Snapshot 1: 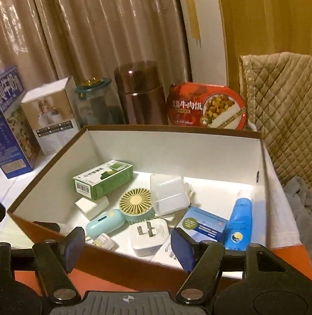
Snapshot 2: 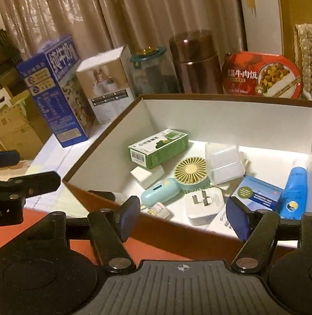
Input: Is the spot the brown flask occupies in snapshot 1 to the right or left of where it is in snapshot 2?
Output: left
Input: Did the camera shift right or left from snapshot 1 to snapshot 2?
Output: left
